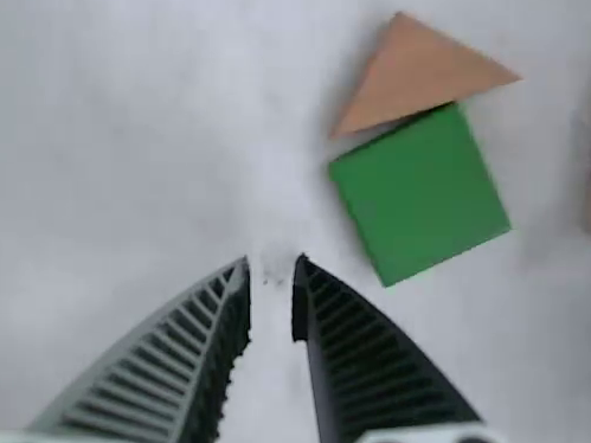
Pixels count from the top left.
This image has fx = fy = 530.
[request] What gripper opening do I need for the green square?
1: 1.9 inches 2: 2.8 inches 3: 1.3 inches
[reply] 3
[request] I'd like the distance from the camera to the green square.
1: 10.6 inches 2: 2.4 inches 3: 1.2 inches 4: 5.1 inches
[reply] 4
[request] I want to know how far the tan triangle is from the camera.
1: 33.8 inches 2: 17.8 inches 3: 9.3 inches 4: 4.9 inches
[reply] 4
